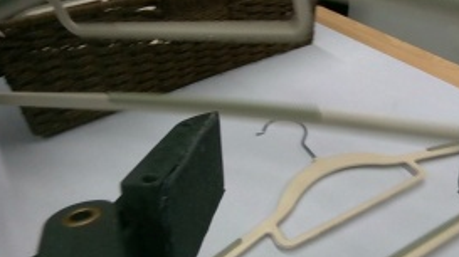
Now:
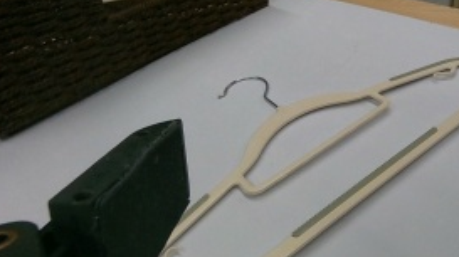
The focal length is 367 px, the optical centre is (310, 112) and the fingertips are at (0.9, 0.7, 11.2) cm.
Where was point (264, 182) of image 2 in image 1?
[297, 236]
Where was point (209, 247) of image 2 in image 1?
out of view
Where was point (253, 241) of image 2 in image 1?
out of view
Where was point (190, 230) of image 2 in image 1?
out of view
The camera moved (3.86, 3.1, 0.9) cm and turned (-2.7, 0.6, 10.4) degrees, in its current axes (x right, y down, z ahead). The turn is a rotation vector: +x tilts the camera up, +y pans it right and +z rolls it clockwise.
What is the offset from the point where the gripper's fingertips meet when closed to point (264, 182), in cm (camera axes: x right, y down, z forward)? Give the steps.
Same point in image 1: (297, 236)
Lens distortion: small
Without the rotation = (297, 236) rotated by (2.7, -0.6, -10.4) degrees = (314, 218)
Shift in x = 314 - 264 = 50 px
Pixels from centre = 314 - 310 = 4 px
Depth = (focal length × move right - pixels from centre × move ahead) / shift = (367 × 3.86 - 4 × 0.9) / 50 = (1416.62 - 3.6) / 50 = 1413.02 / 50 = 28.3 cm
Right of the camera = (x - centre x) × depth / focal length = (264 - 310) × 28.3 / 367 = -3.5 cm
Down from the camera = (y - centre y) × depth / focal length = (182 - 112) × 28.3 / 367 = 5.4 cm
From the fingertips = (right, down, depth) - fingertips = (-3.5, 5.4, 28.3) - (0.9, 0.7, 11.2) = (-4.4, 4.7, 17.1) cm
Between the fingers? no
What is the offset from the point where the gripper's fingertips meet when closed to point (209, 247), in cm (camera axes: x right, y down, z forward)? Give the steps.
Same point in image 1: out of view, so can't triangulate
Depth ≈ 24.6 cm
Right of the camera ≈ -6.8 cm
Down from the camera ≈ 9.2 cm
From the fingertips = (right, down, depth) - fingertips = (-6.8, 9.2, 24.6) - (0.9, 0.7, 11.2) = (-7.7, 8.5, 13.4) cm
Between the fingers? no
